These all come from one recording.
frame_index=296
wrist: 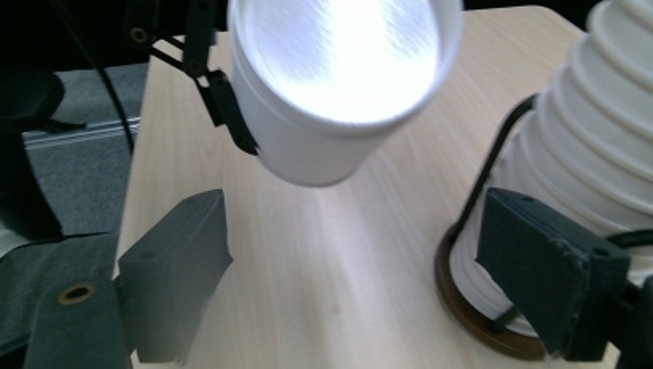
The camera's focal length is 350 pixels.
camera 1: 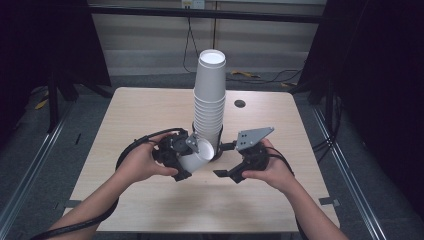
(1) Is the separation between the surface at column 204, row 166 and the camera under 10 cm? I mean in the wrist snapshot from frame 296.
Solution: no
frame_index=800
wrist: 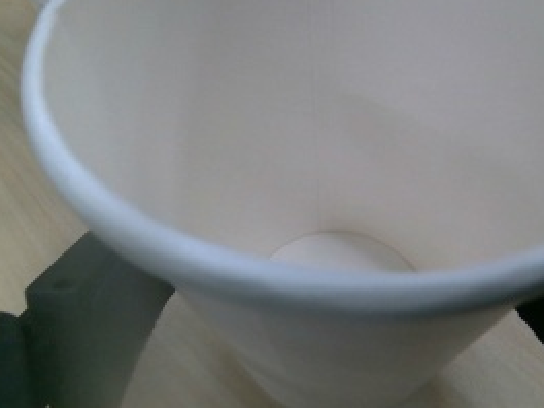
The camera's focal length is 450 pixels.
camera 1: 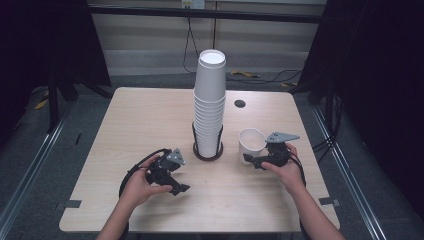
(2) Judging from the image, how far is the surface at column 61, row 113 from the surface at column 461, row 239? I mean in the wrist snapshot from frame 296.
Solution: About 157.6 cm apart.
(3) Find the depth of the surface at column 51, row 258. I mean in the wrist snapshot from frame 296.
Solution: Depth: 31.5 cm.
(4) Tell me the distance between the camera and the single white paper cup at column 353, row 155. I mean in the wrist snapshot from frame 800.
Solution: Roughly 11.8 cm.
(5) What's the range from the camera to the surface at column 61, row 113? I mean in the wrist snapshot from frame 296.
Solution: It's 131.0 cm away.
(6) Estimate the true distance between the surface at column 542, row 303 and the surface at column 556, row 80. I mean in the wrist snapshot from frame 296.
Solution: Close to 11.6 cm.
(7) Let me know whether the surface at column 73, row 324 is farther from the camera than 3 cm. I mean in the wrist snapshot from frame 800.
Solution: yes
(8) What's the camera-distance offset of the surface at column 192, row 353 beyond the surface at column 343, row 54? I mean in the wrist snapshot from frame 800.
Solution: Just about 4.7 cm.
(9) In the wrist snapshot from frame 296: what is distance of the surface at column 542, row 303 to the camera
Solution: The camera is 7.4 cm from the surface at column 542, row 303.
